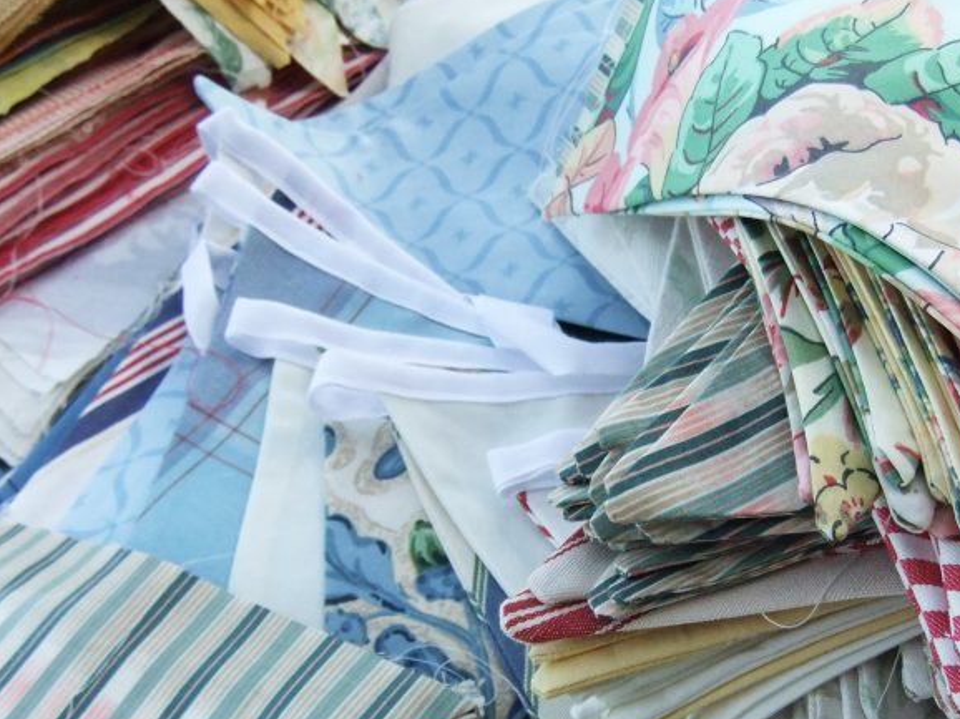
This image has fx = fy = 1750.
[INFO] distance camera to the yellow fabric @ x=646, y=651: 42.7 cm
